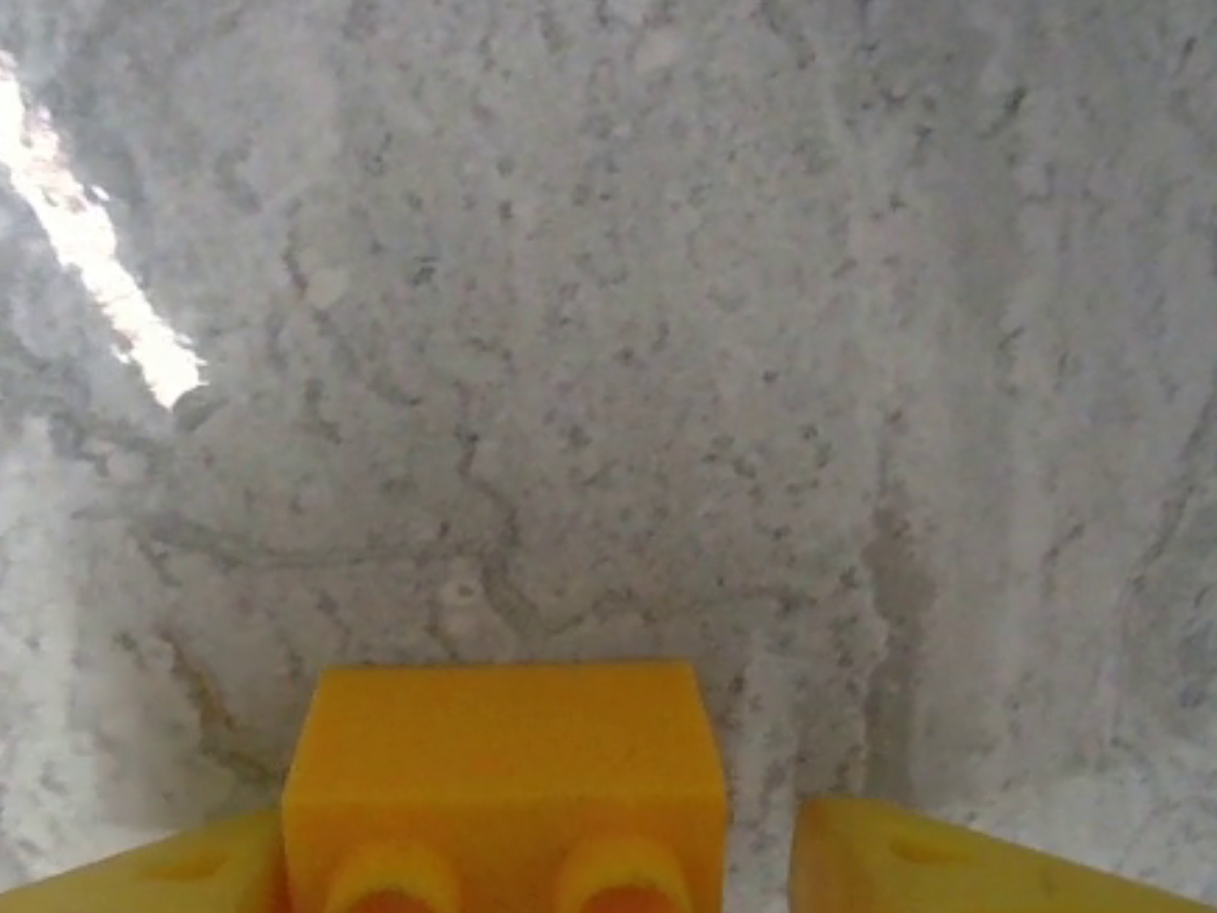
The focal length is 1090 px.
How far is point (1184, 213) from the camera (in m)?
0.084
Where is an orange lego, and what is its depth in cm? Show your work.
Pixel: (503, 830)
Endpoints: (291, 886), (718, 886)
Size in the image = 718 - 291 = 427 px
Actual size ≈ 3.0 cm
Distance = focal length × actual size / size in the image = 1090 × 3.0 / 427 = 7.7 cm
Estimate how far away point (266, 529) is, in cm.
8.9
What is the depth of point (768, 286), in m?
0.084
